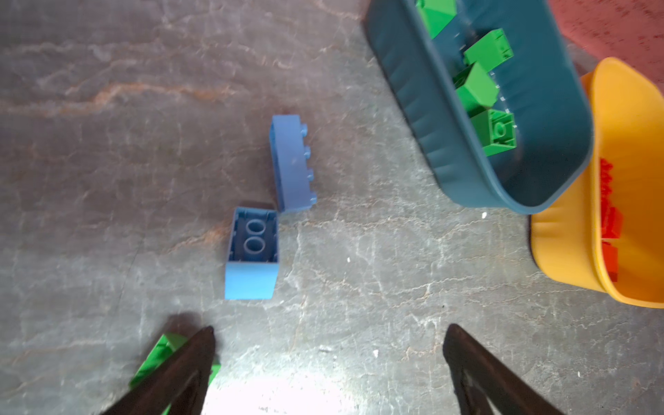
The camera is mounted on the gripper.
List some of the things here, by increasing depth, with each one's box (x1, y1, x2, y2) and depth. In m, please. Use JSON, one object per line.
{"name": "blue toy brick", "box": [224, 207, 279, 299], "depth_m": 0.143}
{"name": "blue toy brick", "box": [270, 115, 317, 212], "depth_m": 0.163}
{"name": "green toy brick", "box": [471, 109, 516, 156], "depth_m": 0.217}
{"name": "green toy brick", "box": [453, 63, 499, 117], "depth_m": 0.223}
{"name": "green toy brick", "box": [464, 29, 514, 71], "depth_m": 0.239}
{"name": "blue plastic bin", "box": [365, 0, 593, 214], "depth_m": 0.247}

